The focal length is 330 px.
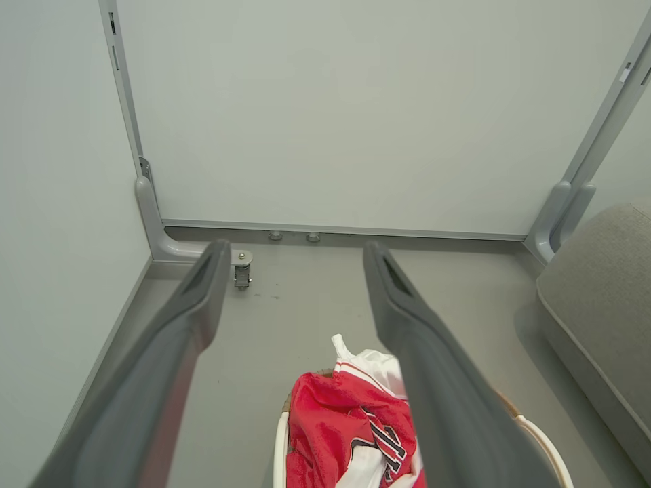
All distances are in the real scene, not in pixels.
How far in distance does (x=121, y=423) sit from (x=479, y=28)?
75.8 cm

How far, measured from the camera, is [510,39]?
62.0 cm

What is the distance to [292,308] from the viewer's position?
70.7cm

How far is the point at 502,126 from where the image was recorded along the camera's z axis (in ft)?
2.367

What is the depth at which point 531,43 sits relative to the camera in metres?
0.628

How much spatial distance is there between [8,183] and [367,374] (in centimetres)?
44.5

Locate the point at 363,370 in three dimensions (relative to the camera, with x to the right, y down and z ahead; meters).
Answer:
(0.046, 0.158, 0.423)

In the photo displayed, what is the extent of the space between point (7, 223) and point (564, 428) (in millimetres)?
838

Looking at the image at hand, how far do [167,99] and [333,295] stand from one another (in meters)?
0.536

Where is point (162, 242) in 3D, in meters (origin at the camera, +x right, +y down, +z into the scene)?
(-0.333, -0.003, 0.638)

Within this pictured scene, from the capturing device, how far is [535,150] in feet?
2.509

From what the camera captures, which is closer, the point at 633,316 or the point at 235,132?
the point at 633,316

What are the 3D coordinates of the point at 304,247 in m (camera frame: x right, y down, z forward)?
(-0.056, 0.009, 0.877)

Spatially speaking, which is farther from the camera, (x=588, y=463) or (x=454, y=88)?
(x=454, y=88)

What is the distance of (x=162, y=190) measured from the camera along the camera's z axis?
0.709 m

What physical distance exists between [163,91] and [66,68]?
0.256 m

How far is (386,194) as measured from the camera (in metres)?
0.790

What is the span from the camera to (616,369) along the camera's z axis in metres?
0.518

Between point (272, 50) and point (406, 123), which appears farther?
point (406, 123)

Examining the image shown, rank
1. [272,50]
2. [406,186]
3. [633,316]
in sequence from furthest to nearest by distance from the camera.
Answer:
[406,186]
[272,50]
[633,316]

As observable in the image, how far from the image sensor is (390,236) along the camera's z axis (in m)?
0.960

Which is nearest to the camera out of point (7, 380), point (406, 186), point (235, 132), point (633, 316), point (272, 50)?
point (7, 380)

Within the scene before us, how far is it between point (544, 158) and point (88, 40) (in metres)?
0.899
